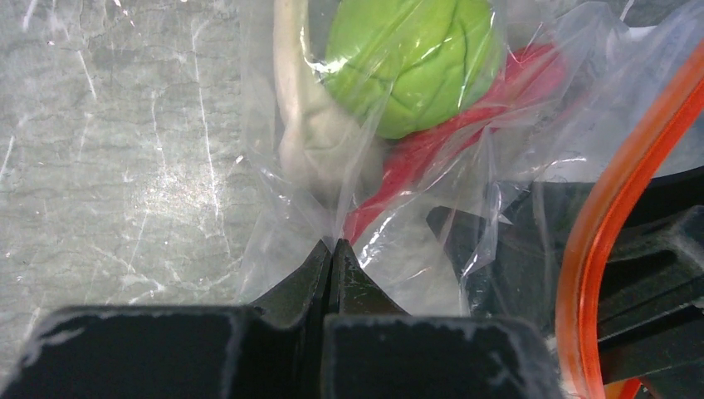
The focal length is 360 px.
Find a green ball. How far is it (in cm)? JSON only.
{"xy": [414, 50], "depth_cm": 13.7}
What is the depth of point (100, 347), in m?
0.03
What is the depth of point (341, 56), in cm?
14.3
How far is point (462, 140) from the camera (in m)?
0.20
